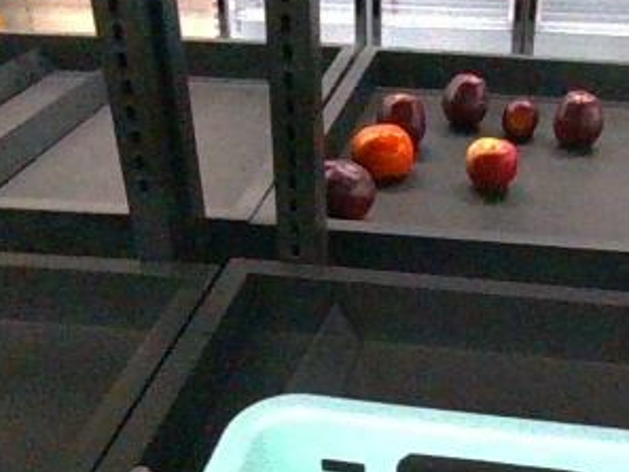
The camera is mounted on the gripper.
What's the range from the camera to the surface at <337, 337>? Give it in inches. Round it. Roughly 33 in.
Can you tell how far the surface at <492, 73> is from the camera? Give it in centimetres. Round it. Depth: 158 cm.
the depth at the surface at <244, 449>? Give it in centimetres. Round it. 44 cm or so.
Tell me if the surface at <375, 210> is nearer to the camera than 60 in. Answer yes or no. Yes
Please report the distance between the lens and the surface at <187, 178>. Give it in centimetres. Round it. I'd estimate 91 cm.
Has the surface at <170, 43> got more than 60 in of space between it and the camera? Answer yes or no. No
